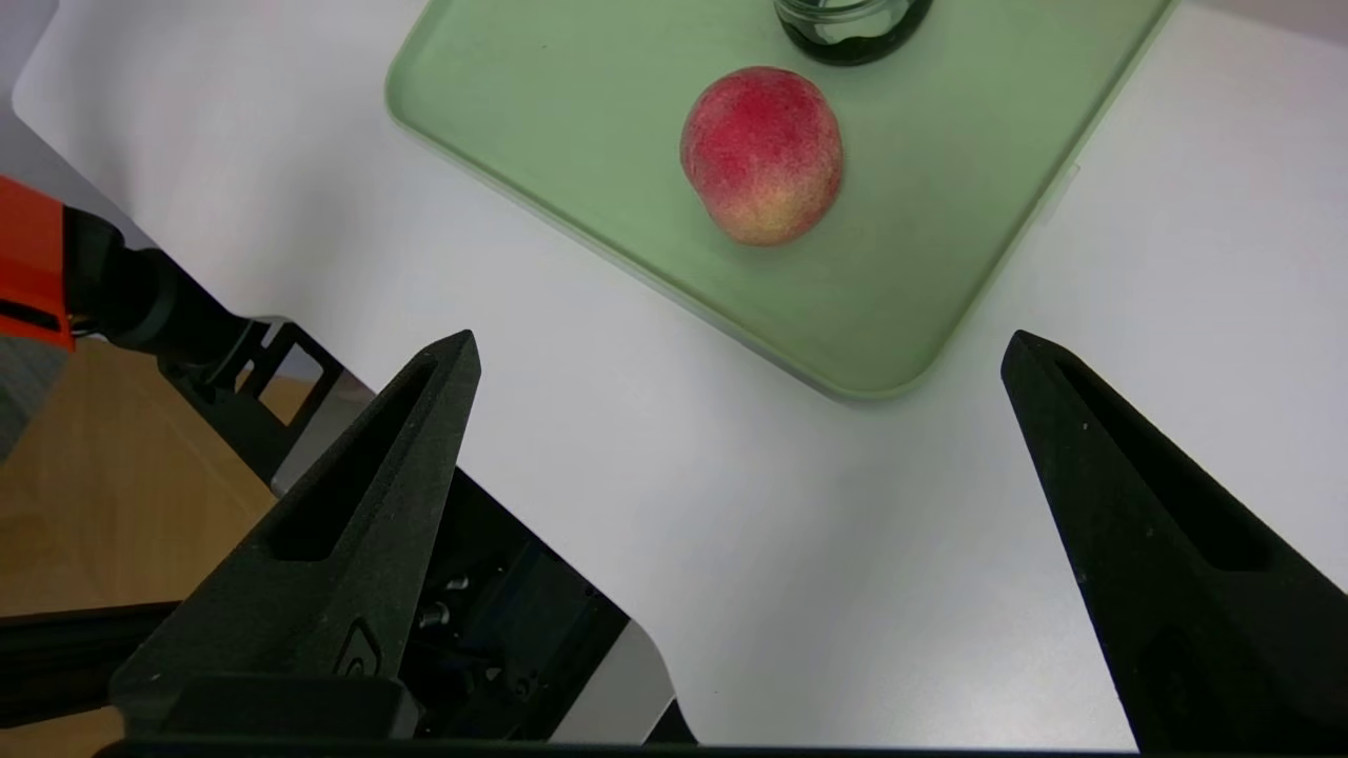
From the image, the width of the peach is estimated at 2.6 inches.
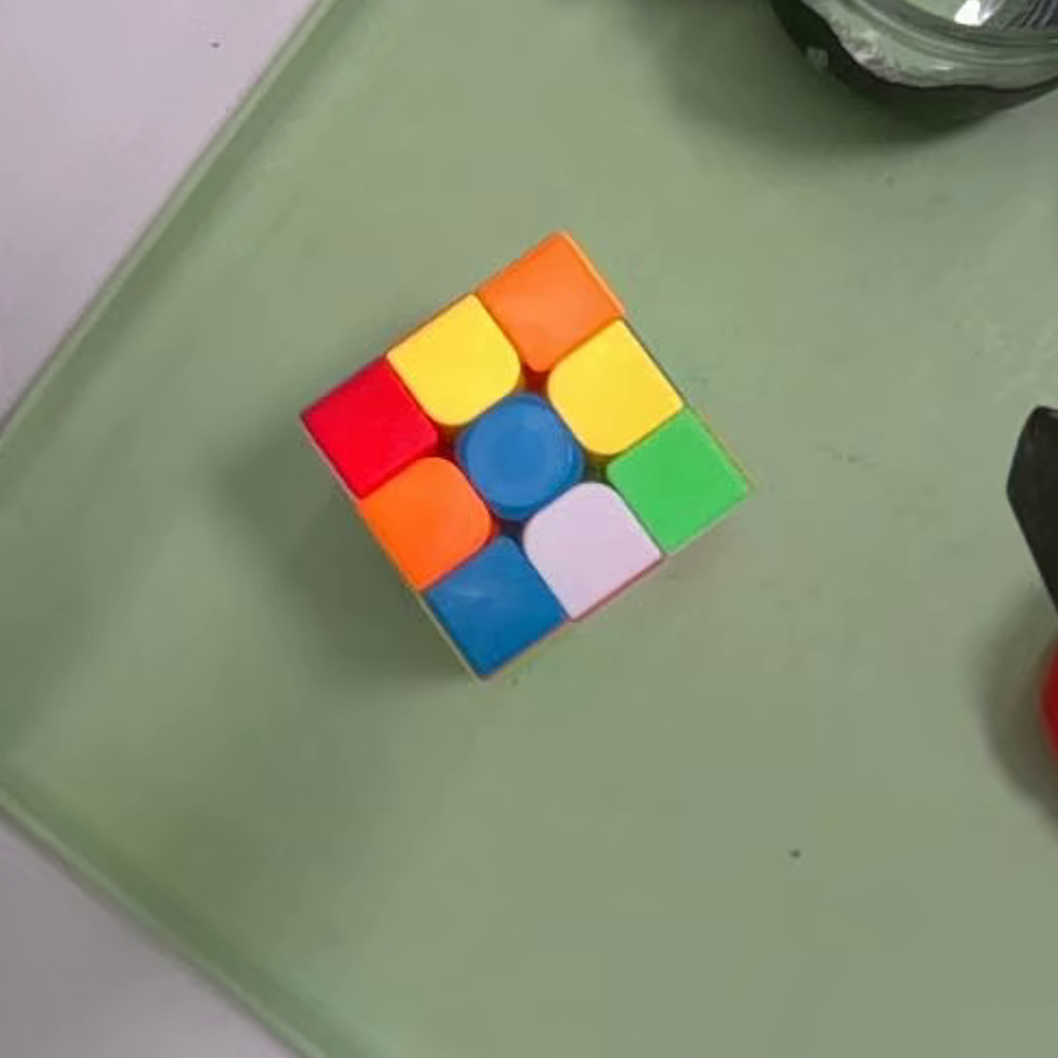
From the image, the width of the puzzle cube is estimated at 2.2 inches.
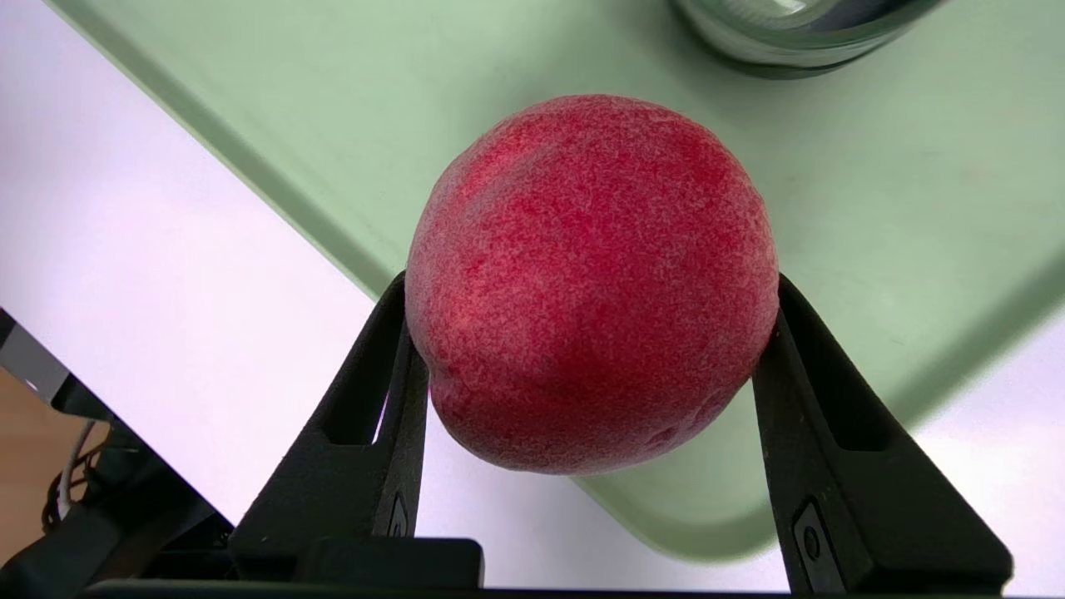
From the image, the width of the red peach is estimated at 2.5 inches.
